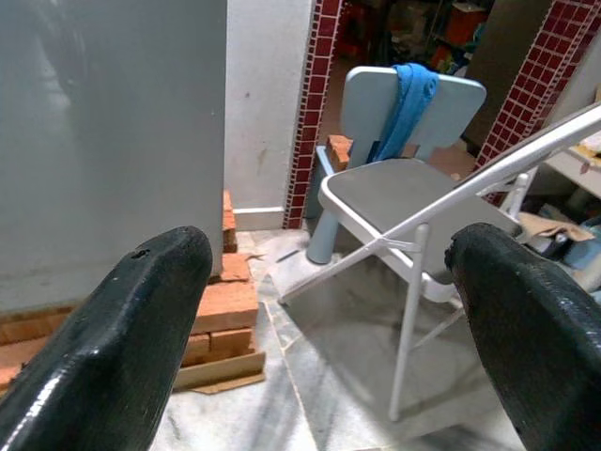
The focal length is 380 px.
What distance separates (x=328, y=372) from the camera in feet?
3.03

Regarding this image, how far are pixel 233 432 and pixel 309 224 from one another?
0.73 meters

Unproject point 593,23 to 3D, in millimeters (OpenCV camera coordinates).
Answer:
(946, -644, 1219)

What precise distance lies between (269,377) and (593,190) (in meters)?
1.21

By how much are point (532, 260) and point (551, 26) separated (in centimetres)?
166.0

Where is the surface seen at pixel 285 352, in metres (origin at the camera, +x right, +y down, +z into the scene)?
(-0.039, 0.329, 0.949)

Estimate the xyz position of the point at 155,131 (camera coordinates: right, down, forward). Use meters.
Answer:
(-0.228, -0.143, 0.592)

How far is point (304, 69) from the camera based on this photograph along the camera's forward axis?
3.344 feet

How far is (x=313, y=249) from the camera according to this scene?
3.943 ft

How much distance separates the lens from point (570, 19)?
1269 millimetres

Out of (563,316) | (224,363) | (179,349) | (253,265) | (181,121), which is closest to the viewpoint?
(563,316)

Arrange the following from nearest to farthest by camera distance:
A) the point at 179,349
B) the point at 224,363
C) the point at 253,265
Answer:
1. the point at 179,349
2. the point at 224,363
3. the point at 253,265

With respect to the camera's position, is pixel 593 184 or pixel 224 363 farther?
pixel 593 184

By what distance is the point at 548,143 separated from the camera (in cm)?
48.1

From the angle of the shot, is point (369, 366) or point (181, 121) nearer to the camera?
point (181, 121)

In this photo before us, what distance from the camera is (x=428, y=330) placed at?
1.06 meters

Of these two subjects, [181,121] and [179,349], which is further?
[181,121]

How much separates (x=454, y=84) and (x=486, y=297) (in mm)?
958

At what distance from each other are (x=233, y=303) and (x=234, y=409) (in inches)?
9.20

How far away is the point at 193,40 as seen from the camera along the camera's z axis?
0.54 m

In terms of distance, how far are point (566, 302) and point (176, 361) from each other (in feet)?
0.25

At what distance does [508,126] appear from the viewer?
58.92 inches

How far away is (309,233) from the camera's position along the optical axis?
1.32m
